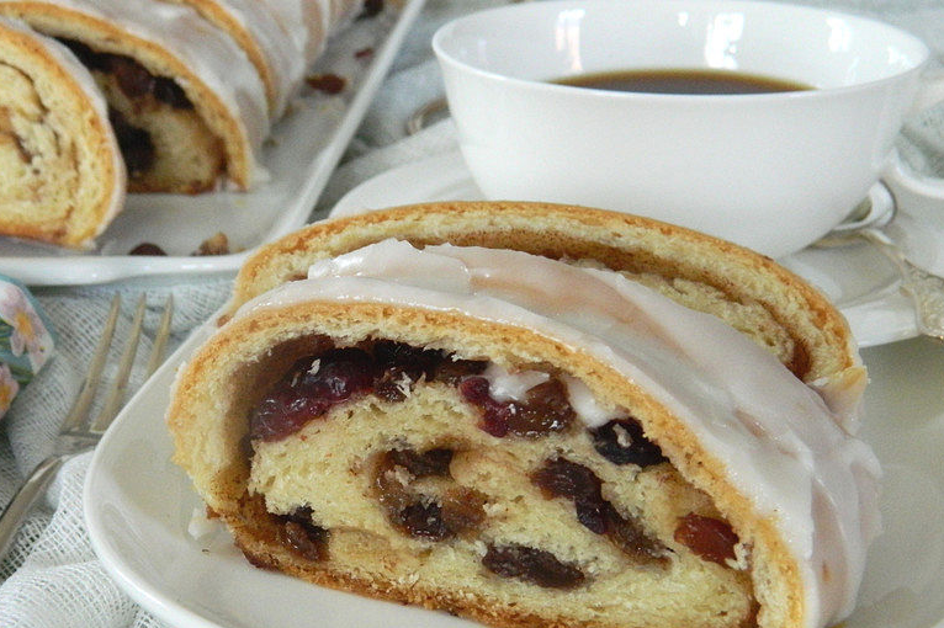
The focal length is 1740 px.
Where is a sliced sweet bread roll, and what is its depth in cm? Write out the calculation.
Position in the image: (533, 437)
Endpoints: (187, 363), (878, 516)
Apparent size = √((878 − 187)² + (516 − 363)²) = 708 px
Actual size ≈ 11.8 cm
Depth = focal length × actual size / apparent size = 1740 × 11.8 / 708 = 29.0 cm
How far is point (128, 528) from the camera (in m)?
0.308
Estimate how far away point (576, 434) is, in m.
0.288
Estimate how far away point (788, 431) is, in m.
0.275
